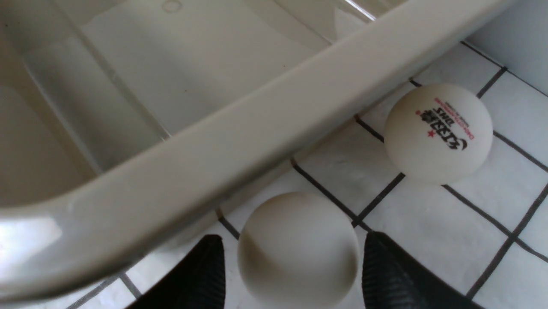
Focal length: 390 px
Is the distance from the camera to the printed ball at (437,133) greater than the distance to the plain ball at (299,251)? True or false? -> True
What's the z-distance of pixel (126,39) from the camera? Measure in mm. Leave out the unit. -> 200
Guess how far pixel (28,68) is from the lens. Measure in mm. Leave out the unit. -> 186
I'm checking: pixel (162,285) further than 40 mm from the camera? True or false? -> True
